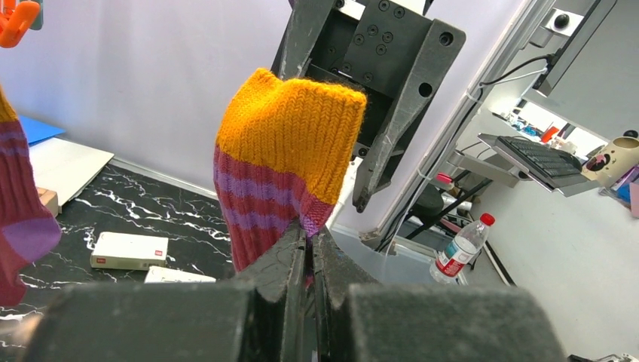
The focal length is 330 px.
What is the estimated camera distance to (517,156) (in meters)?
0.638

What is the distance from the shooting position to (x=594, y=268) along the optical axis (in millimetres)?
2002

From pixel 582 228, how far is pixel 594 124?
44.66 inches

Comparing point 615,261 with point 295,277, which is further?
point 615,261

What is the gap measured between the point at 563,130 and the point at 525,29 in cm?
300.0

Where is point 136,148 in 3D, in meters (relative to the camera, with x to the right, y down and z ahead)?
(-0.450, -0.091, 0.821)

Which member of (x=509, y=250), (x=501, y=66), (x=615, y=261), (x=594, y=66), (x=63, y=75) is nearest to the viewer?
(x=501, y=66)

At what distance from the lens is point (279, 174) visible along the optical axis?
13.1 cm

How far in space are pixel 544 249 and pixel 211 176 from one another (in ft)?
8.270

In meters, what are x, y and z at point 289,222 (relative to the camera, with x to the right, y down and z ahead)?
(-0.010, 0.017, 0.141)

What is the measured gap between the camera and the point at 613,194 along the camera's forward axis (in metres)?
2.200

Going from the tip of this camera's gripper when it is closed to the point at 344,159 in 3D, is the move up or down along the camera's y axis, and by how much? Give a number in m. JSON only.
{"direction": "up", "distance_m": 0.026}

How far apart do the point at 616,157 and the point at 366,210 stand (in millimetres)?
2410

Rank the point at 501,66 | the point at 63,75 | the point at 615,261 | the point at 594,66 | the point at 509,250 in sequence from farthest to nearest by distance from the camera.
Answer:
the point at 594,66
the point at 509,250
the point at 615,261
the point at 63,75
the point at 501,66

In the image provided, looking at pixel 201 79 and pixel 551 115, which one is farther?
pixel 551 115

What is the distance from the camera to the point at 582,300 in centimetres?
197.2

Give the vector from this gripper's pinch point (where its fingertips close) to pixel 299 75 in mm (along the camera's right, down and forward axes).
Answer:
(-5, -76, 25)

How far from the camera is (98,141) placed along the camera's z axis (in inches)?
32.23

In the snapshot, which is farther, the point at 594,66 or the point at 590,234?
the point at 594,66

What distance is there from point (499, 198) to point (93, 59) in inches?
124.91

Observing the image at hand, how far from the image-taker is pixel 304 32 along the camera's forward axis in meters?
0.177

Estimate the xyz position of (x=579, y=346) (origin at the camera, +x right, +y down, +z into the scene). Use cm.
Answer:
(155.8, 95.1, 188.8)

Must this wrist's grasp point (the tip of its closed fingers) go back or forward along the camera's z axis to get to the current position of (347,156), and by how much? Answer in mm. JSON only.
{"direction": "back", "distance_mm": 35}

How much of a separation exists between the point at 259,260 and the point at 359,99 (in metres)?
0.060

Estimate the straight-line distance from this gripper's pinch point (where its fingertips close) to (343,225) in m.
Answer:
0.788

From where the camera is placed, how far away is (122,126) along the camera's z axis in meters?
0.793

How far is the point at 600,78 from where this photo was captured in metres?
2.765
